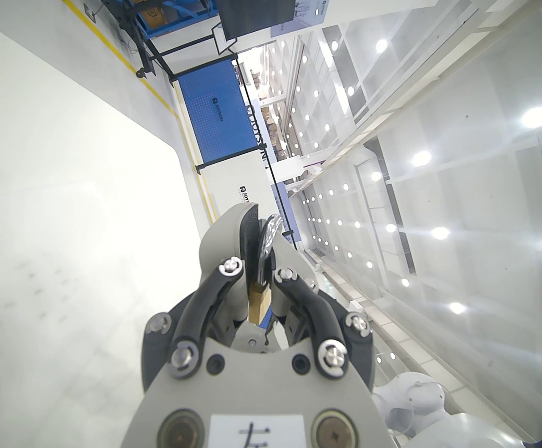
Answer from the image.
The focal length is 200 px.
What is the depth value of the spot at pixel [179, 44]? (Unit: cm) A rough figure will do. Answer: around 247 centimetres
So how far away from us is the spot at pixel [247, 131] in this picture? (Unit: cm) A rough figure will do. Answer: around 285 centimetres
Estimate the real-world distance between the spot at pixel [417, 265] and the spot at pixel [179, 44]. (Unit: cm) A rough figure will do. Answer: around 603 centimetres
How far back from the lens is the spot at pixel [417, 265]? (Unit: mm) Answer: around 4542 millimetres
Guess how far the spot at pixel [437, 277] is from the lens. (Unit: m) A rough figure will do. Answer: around 4.11 metres
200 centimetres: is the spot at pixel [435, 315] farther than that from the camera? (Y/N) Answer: Y
